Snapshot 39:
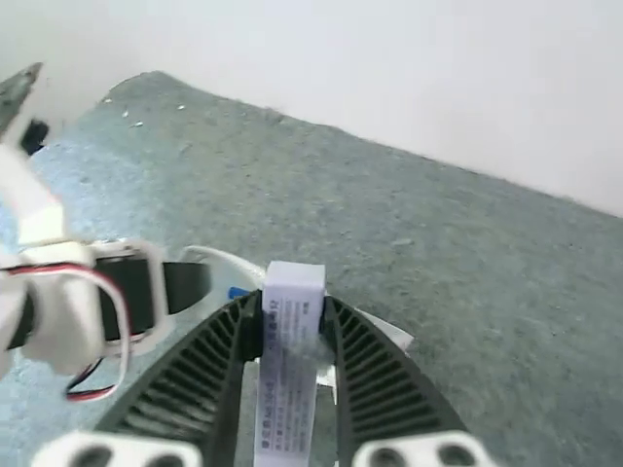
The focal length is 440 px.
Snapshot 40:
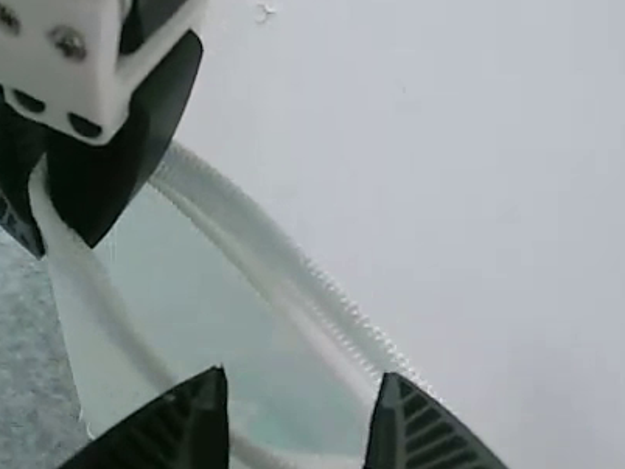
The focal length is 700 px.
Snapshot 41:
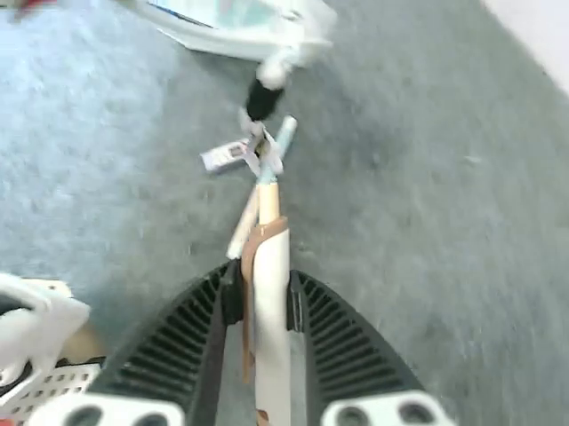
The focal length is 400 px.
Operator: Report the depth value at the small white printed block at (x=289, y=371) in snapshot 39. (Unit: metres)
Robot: 0.132 meters
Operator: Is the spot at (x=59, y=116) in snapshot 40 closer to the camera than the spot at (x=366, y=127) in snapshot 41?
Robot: yes
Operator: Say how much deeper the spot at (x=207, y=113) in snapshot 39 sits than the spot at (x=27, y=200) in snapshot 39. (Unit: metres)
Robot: 0.528 meters
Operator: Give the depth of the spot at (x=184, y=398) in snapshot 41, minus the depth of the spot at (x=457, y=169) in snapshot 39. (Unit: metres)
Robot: -0.496 meters
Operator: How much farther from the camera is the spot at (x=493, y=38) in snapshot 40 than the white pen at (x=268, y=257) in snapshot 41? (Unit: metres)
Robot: 0.333 meters
